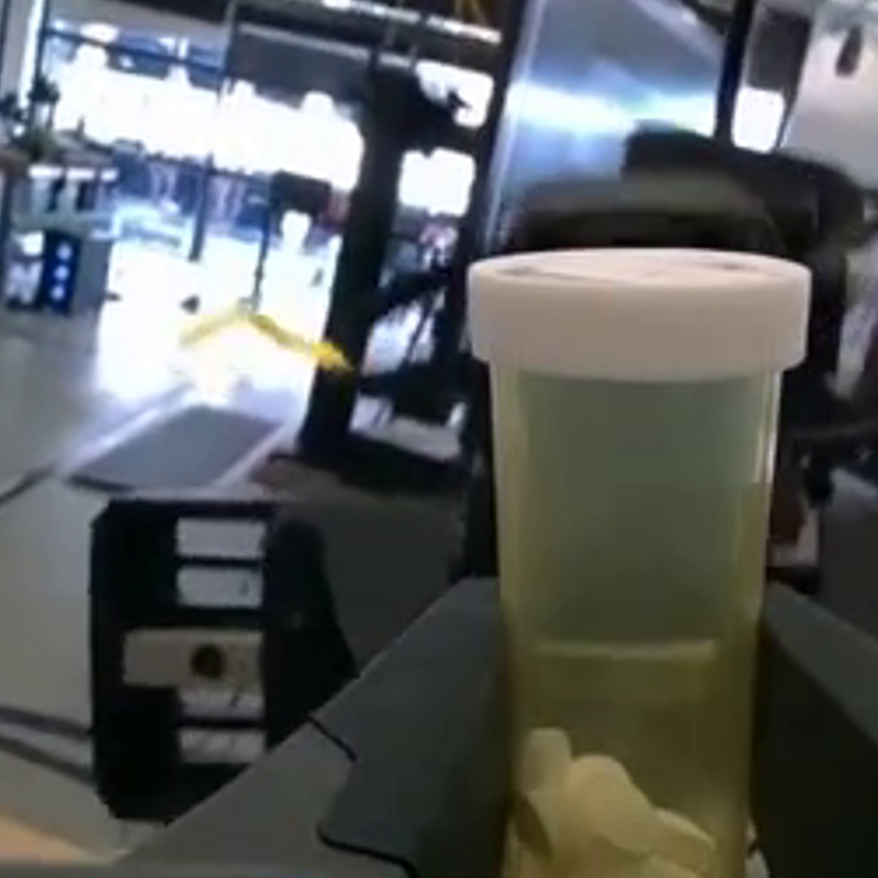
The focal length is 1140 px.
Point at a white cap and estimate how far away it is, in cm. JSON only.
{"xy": [645, 316], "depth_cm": 7.9}
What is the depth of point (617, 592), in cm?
8.6
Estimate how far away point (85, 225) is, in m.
5.377
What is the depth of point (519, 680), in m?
0.091
